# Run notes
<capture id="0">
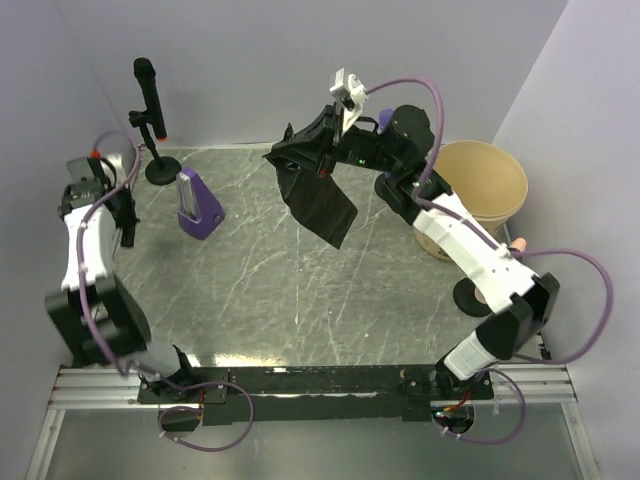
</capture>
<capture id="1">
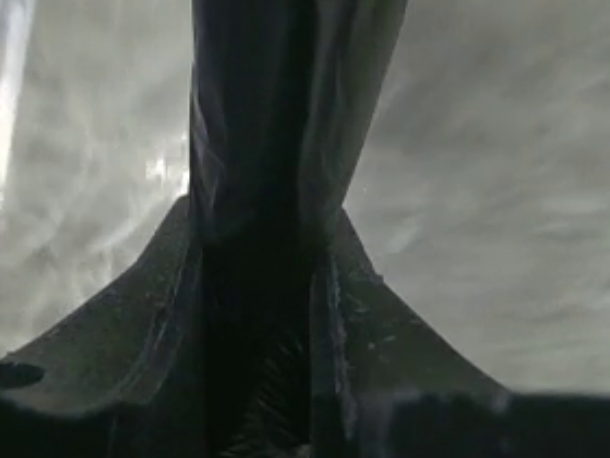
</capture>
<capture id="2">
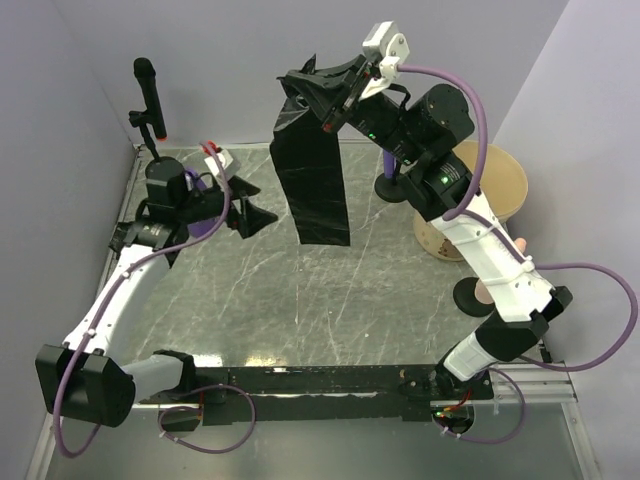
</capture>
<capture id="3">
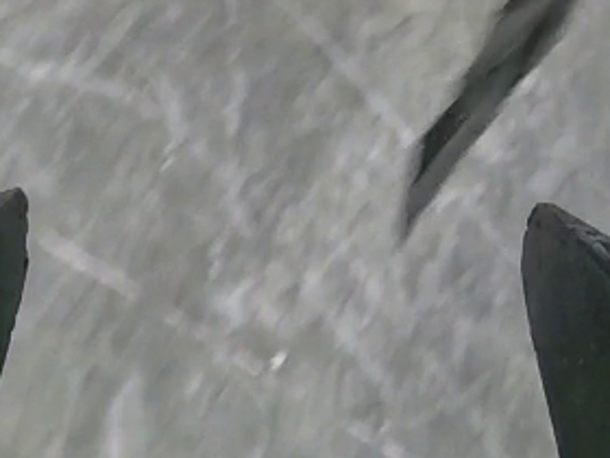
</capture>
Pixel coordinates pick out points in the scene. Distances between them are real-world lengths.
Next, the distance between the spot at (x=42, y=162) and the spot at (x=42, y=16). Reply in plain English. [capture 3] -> It comes to 9.6 cm.
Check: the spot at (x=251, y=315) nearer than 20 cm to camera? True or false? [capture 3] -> false
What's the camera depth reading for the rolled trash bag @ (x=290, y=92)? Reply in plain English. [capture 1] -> 10.2 cm.
